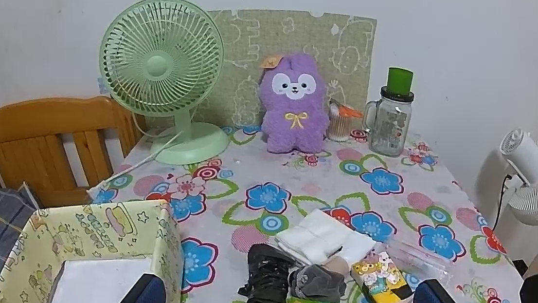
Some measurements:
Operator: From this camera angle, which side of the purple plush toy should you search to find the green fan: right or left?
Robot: left
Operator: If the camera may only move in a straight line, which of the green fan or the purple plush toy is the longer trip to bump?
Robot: the purple plush toy
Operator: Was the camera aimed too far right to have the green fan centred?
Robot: yes
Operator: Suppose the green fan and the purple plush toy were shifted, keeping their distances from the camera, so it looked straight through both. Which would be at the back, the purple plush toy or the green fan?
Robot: the purple plush toy
